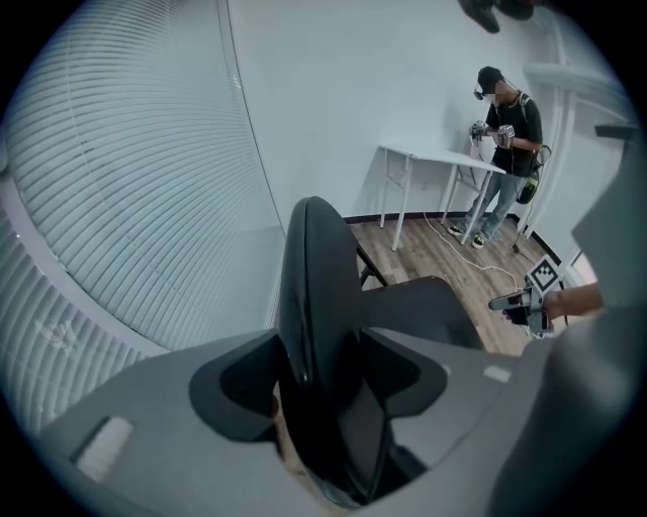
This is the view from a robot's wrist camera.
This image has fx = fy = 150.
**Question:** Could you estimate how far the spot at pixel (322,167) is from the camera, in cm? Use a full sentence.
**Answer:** The spot at pixel (322,167) sits 113.0 centimetres from the camera.

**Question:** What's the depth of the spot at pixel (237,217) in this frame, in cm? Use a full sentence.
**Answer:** The spot at pixel (237,217) appears at a camera distance of 59.0 centimetres.

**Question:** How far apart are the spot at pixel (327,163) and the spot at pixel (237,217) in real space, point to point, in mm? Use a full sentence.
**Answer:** In the real scene, the spot at pixel (327,163) and the spot at pixel (237,217) are separated by 885 millimetres, point to point.

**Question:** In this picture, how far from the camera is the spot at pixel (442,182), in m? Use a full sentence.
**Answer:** From where the picture was taken, the spot at pixel (442,182) is about 1.127 metres away.

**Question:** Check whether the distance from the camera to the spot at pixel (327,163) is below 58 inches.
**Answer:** yes

